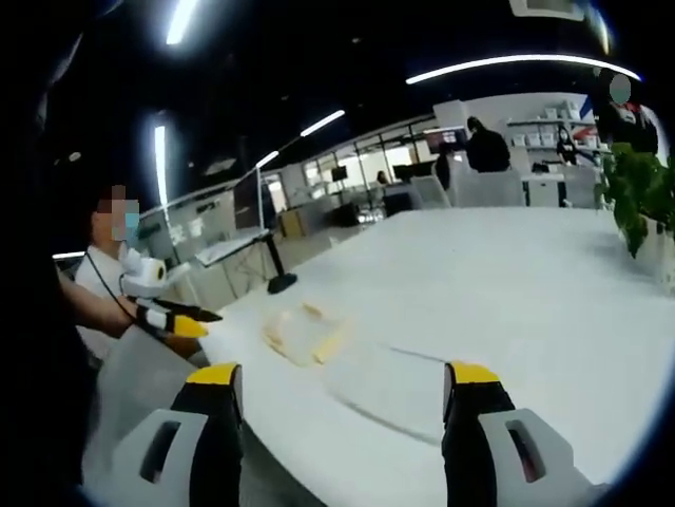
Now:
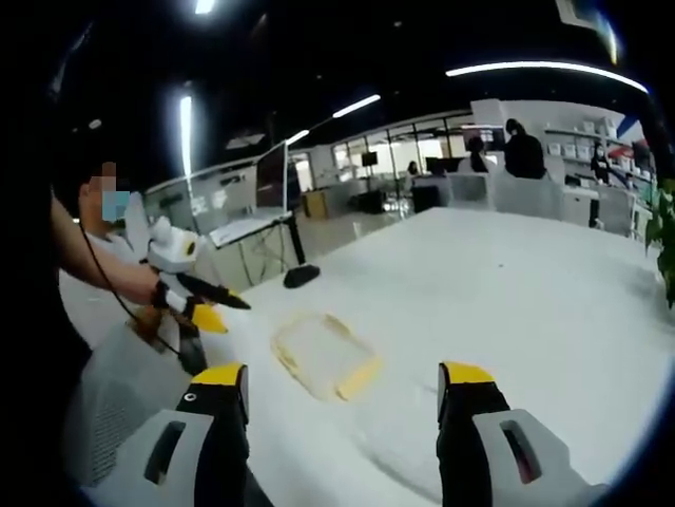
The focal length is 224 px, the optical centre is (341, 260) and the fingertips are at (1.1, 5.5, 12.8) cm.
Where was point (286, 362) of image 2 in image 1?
[273, 344]
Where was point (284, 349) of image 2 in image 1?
[271, 336]
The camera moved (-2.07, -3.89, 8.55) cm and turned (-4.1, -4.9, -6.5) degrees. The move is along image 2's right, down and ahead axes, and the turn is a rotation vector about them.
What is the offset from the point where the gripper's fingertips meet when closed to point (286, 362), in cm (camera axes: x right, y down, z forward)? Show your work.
In image 1: (273, 344)
Lens distortion: small
With the camera's turn undone = (273, 344) rotated by (4.1, 4.9, 6.5) degrees = (287, 318)
Shift in y = 318 - 362 = -44 px
Pixels from centre = 318 - 260 = 58 px
Depth = (focal length × move down - pixels from centre × move ahead) / shift = (224 × (-3.89) - 58 × 8.55) / (-44) = (-871.36 - 495.9) / (-44) = -1367.26 / (-44) = 31.1 cm
Right of the camera ≈ -8.4 cm
Down from the camera ≈ 15.7 cm
From the fingertips = (right, down, depth) - fingertips = (-8.4, 15.7, 31.1) - (1.1, 5.5, 12.8) = (-9.5, 10.2, 18.3) cm
Between the fingers? no
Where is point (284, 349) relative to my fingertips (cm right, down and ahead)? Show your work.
In image 1: (271, 336)
Lens distortion: small
With the camera's turn undone = (271, 336) rotated by (4.1, 4.9, 6.5) degrees = (286, 310)
Shift in y = 310 - 349 = -39 px
Pixels from centre = 310 - 260 = 50 px
Depth = (focal length × move down - pixels from centre × move ahead) / shift = (224 × (-3.89) - 50 × 8.55) / (-39) = (-871.36 - 427.5) / (-39) = -1298.86 / (-39) = 33.3 cm
Right of the camera ≈ -9.2 cm
Down from the camera ≈ 14.3 cm
From the fingertips = (right, down, depth) - fingertips = (-9.2, 14.3, 33.3) - (1.1, 5.5, 12.8) = (-10.3, 8.8, 20.5) cm
Between the fingers? no
